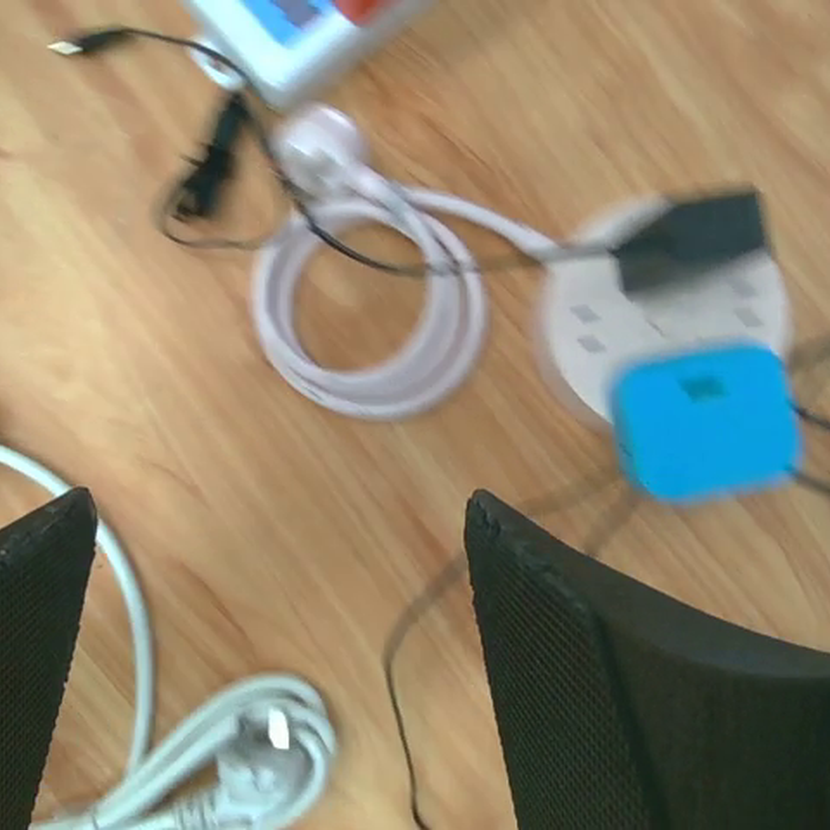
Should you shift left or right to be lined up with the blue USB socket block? right
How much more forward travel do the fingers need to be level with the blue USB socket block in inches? 3.7
